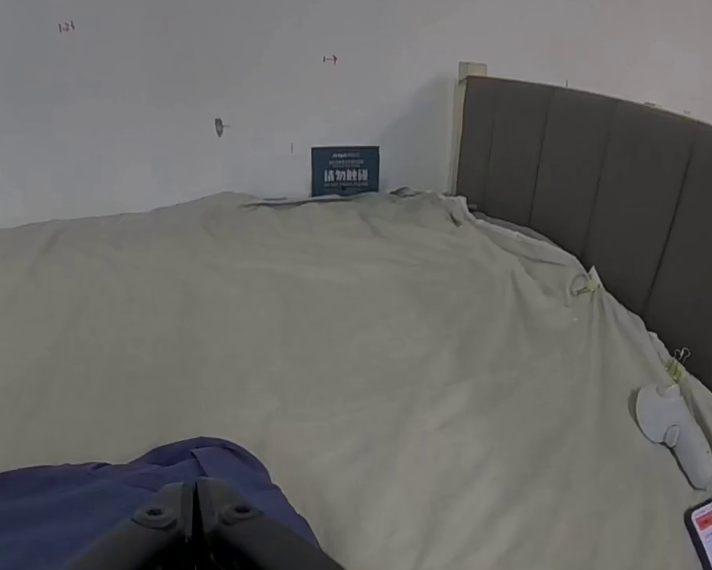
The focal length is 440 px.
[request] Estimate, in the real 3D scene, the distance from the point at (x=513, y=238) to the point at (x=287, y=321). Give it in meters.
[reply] roughly 0.457 m
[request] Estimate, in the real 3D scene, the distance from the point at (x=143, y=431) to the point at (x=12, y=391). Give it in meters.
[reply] roughly 0.170 m
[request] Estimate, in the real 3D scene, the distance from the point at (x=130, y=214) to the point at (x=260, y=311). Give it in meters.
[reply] roughly 0.567 m
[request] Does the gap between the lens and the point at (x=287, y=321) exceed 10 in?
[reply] yep
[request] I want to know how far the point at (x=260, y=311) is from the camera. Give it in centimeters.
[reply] roughly 55.6 cm
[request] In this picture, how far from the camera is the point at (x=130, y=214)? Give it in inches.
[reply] roughly 36.1 in
